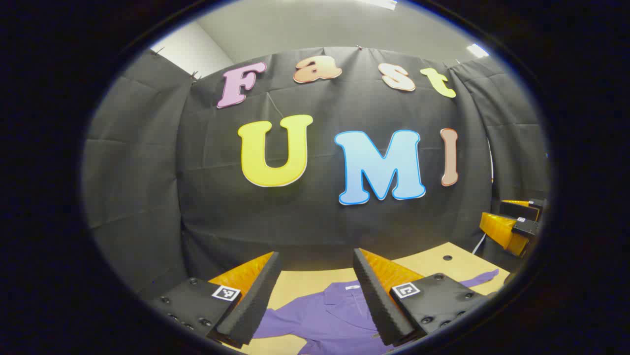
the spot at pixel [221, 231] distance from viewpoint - 69.7cm
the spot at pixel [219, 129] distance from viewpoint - 73.7cm
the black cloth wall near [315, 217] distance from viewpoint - 65.1cm
